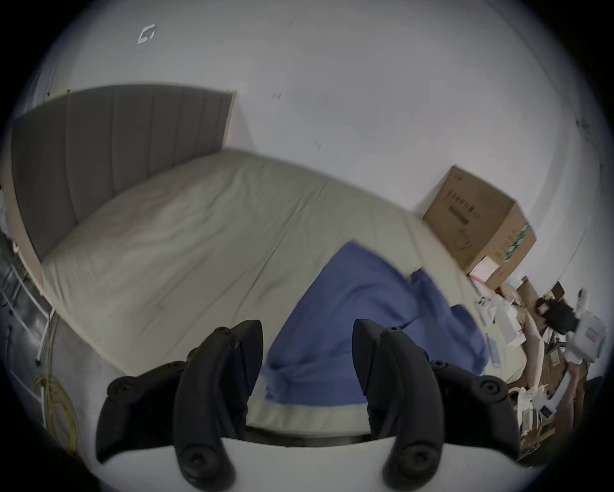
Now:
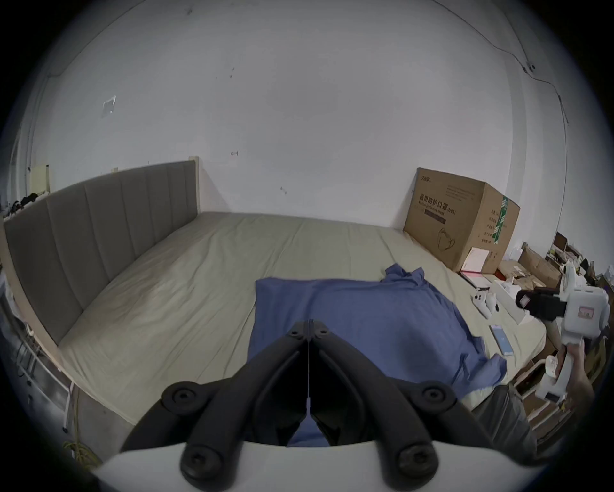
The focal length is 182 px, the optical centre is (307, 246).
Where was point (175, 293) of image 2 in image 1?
[190, 214]
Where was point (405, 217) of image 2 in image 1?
[428, 207]
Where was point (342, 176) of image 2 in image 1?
[379, 148]
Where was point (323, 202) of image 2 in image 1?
[354, 167]
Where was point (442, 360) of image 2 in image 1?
[449, 347]
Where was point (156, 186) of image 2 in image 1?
[189, 107]
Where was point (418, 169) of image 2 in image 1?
[453, 167]
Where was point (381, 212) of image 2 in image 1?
[406, 195]
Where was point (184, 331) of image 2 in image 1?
[194, 256]
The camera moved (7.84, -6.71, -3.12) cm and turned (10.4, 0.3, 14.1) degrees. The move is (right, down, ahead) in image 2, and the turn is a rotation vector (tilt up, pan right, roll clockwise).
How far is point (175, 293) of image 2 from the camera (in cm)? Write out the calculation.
Same point in image 1: (190, 214)
Lens distortion: too large to triangulate
Estimated depth ≈ 41.6 cm
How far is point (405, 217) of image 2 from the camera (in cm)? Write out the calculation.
Same point in image 1: (428, 207)
Lens distortion: too large to triangulate
Estimated depth ≈ 125.1 cm
